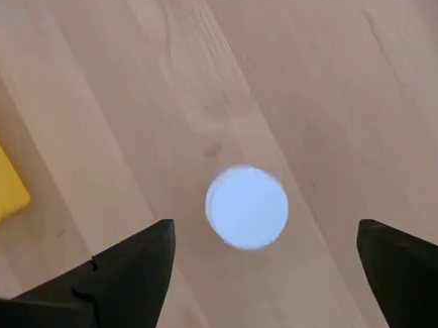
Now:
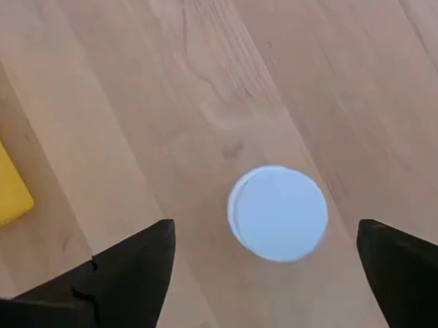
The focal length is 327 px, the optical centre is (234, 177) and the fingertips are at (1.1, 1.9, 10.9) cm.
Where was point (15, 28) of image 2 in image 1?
[9, 32]
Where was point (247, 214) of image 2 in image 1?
[221, 210]
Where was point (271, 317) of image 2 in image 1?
[246, 300]
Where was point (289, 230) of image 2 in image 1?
[256, 223]
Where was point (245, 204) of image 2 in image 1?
[220, 202]
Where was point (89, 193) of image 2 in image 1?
[82, 190]
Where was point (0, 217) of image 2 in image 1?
[4, 213]
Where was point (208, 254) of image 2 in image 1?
[191, 246]
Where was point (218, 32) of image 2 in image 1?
[198, 39]
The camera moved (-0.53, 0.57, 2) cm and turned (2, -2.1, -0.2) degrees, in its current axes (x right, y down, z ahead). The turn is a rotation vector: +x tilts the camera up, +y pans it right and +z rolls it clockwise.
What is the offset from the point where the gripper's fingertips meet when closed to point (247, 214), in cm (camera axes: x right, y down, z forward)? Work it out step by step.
Same point in image 1: (221, 210)
Lens distortion: small
Without the rotation = (221, 210) rotated by (-2, 2.1, 0.2) degrees = (233, 222)
Shift in x = 233 - 247 = -14 px
Pixels from centre = 233 - 234 = -1 px
Depth = (focal length * move right - pixels from centre * move ahead) / shift = (327 * (-0.53) - (-1) * 2) / (-14) = (-173.31 - (-2)) / (-14) = -171.31 / (-14) = 12.2 cm
Right of the camera = (x - centre x) * depth / focal length = (247 - 234) * 12.2 / 327 = 0.5 cm
Down from the camera = (y - centre y) * depth / focal length = (214 - 177) * 12.2 / 327 = 1.4 cm
From the fingertips = (right, down, depth) - fingertips = (0.5, 1.4, 12.2) - (1.1, 1.9, 10.9) = (-0.6, -0.5, 1.3) cm
Would the fingertips close on that exact spot? maybe
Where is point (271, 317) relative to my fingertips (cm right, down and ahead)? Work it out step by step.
Same point in image 1: (246, 300)
Lens distortion: small, but the parallax is too slight for a reliable depth
Depth by eye: about 18.4 cm
Right of the camera = (x - centre x) * depth / focal length = (271 - 234) * 18.4 / 327 = 2.1 cm
Down from the camera = (y - centre y) * depth / focal length = (317 - 177) * 18.4 / 327 = 7.9 cm
From the fingertips = (right, down, depth) - fingertips = (2.1, 7.9, 18.4) - (1.1, 1.9, 10.9) = (1.0, 6.0, 7.5) cm
Would the fingertips close on that exact spot? no
